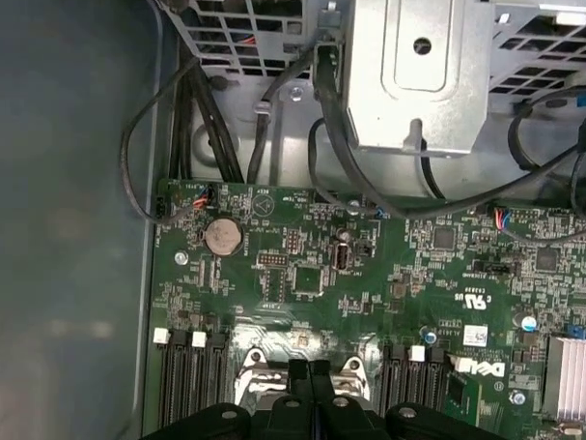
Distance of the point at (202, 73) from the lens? ~21.8 centimeters
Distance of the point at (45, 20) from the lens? ~11.8 centimeters
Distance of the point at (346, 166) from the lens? ~15.4 centimeters
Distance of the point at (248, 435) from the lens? ~10.1 centimeters
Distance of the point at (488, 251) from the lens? ~21.4 centimeters
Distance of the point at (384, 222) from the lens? ~21.5 centimeters
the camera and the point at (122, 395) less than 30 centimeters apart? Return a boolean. True
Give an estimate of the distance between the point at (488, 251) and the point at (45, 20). ~22.4 centimeters
